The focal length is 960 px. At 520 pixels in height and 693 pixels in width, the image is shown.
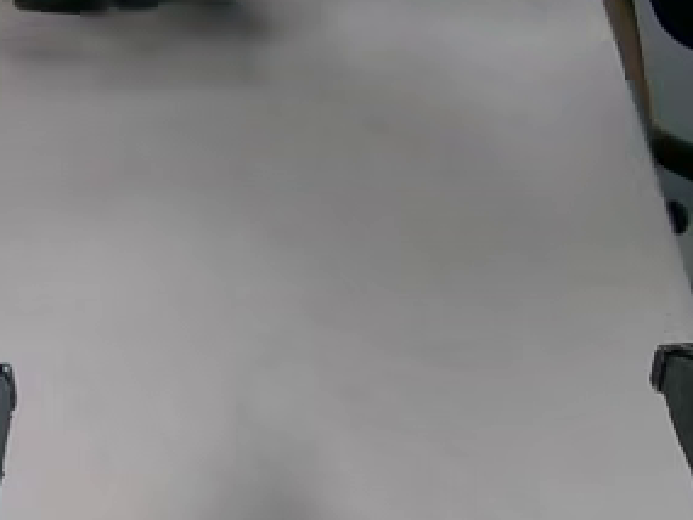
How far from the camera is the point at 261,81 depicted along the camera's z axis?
20.9 cm

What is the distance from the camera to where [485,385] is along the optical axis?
167mm

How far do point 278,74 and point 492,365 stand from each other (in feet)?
0.27

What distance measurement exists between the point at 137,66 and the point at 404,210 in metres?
0.07

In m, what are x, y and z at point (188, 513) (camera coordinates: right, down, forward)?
(-0.023, 0.038, 0.139)

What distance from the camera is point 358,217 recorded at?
0.19 meters

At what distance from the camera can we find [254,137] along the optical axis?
7.77 inches

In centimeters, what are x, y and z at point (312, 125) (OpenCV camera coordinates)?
(-0.7, -2.8, 20.4)

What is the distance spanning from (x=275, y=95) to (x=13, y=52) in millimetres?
57

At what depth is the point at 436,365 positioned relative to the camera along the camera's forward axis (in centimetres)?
16.7

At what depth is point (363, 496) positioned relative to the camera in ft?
0.48

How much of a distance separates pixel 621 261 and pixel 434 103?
0.05 m

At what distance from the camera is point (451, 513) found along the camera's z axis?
5.84 inches

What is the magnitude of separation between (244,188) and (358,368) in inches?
1.80

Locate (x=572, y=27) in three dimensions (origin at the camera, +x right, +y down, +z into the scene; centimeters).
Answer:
(5.6, -5.8, 25.0)

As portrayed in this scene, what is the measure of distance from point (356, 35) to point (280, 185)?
0.06 metres

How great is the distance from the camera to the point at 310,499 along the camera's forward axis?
0.14 metres

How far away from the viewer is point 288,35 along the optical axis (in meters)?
0.22
